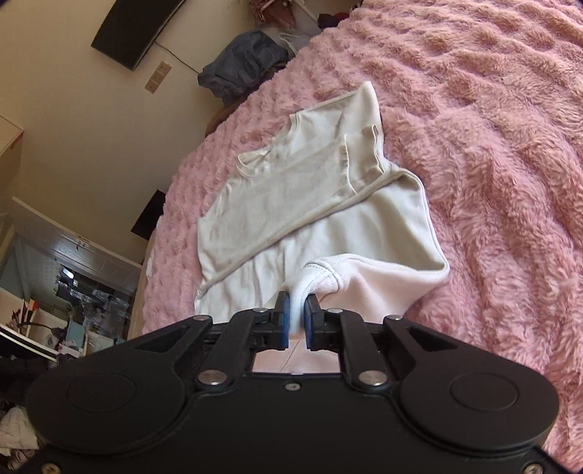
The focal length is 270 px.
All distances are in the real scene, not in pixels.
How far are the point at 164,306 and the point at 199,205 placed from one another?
0.32 m

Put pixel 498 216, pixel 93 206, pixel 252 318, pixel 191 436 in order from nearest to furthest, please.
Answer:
pixel 191 436 → pixel 252 318 → pixel 498 216 → pixel 93 206

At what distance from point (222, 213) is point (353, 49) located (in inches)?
20.86

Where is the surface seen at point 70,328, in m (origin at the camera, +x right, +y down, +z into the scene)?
(-1.866, 0.779, 1.592)

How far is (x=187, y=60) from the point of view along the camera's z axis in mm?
1474

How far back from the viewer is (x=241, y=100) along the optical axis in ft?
5.02

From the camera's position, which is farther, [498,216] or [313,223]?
[313,223]

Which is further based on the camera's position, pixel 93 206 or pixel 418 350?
pixel 93 206

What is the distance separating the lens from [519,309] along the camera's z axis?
0.16 m

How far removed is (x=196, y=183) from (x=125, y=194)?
1884mm

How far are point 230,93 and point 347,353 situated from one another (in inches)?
68.79

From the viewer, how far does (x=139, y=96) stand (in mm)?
1599

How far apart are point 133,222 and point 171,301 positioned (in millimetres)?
2308

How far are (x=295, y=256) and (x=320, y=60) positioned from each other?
1.977 feet

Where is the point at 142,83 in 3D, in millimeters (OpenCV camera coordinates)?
(-1097, -1104, 1527)

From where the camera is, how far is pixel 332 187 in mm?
398

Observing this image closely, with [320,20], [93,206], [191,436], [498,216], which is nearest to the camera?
[191,436]

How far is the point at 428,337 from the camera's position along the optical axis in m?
0.07

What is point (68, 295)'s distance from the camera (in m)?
4.08

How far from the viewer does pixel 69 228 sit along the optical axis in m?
2.40

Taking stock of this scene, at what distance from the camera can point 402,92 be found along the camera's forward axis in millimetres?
362

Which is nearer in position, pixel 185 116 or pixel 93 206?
pixel 185 116

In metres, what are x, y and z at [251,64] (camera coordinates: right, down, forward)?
(-0.246, -1.005, 1.362)
